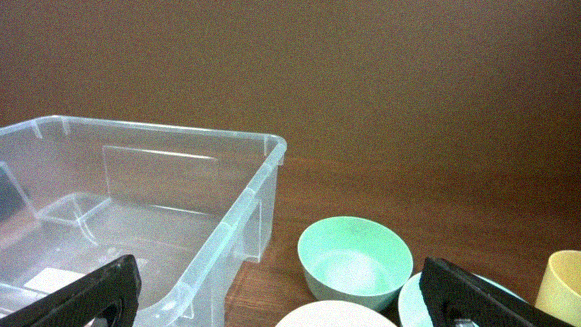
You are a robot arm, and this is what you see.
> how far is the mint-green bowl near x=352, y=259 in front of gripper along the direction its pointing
I'd say 20.5 cm.
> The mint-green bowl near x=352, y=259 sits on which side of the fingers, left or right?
From what I can see, right.
